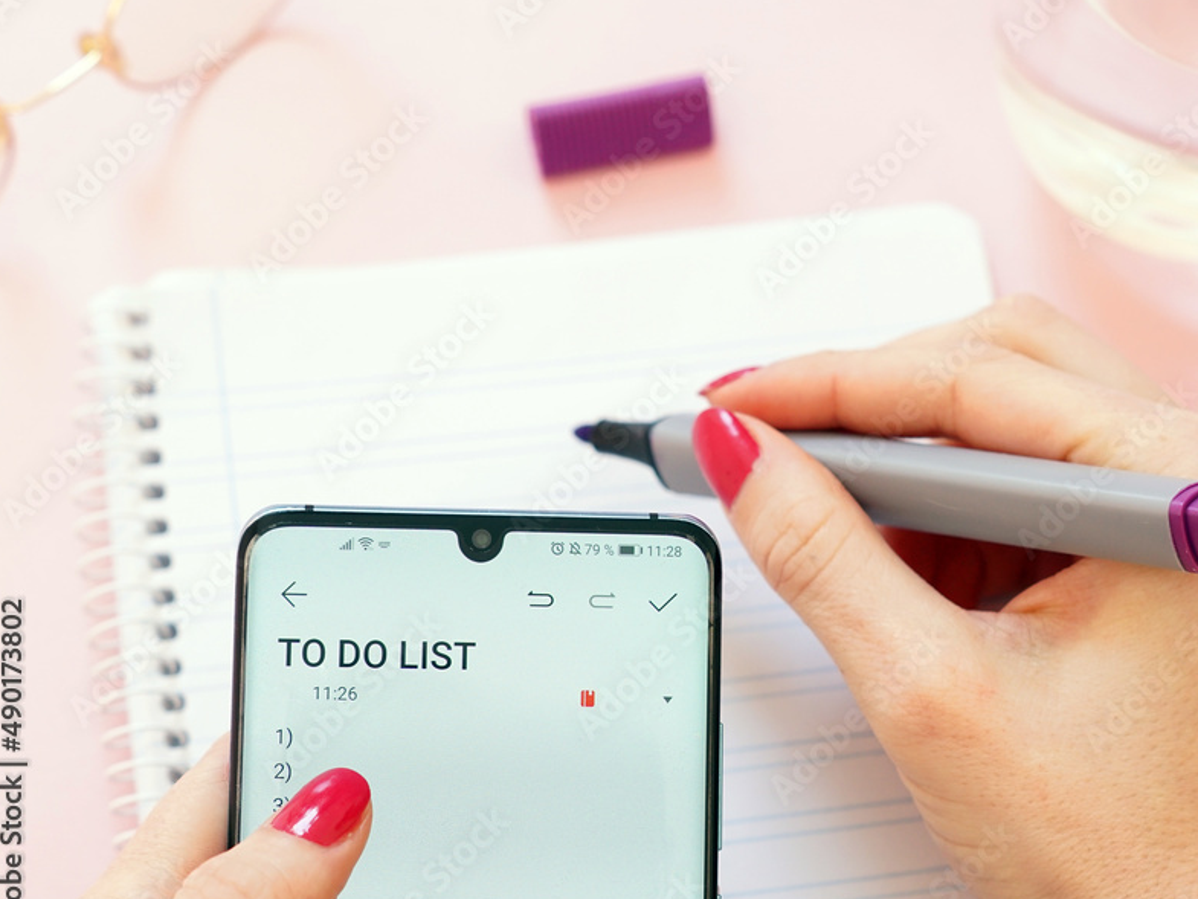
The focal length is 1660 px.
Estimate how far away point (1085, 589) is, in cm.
28.4
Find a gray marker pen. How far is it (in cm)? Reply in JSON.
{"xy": [988, 493], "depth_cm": 27.4}
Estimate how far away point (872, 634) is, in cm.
27.1
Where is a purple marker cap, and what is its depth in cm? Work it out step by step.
Pixel: (621, 125)
Opposite edges: (534, 142), (708, 110)
Size in pixels = sqrt((708 - 534)**2 + (142 - 110)**2) = 177 px
Actual size ~ 3.7 cm
Depth = focal length * actual size / size in pixels = 1660 * 3.7 / 177 = 34.7 cm
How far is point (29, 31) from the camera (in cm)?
35.6
